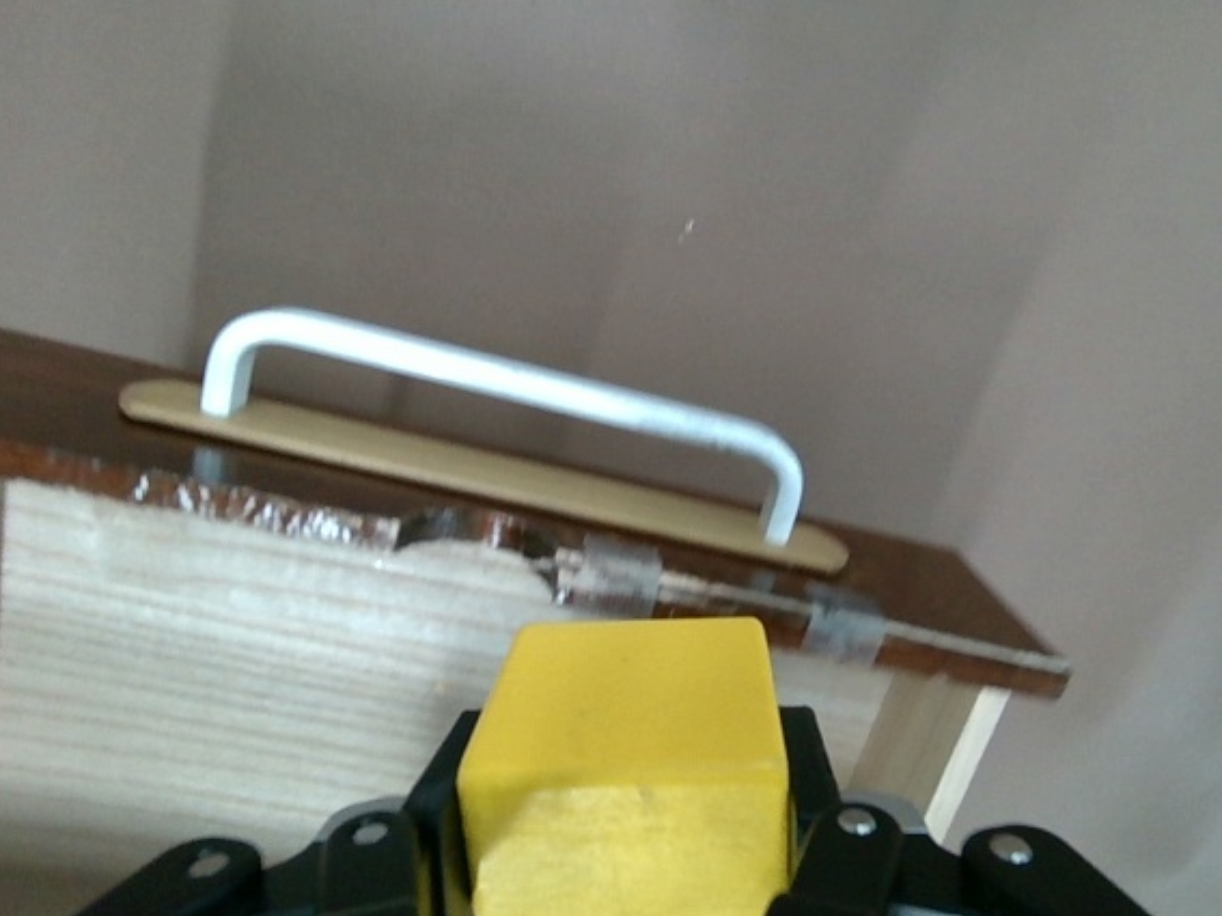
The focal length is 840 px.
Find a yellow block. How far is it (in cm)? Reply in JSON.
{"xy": [626, 800], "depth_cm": 11.7}
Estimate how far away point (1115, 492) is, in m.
0.420
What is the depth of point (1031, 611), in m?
0.438
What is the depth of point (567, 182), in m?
0.345
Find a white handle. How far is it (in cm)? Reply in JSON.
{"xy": [285, 326], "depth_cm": 21.4}
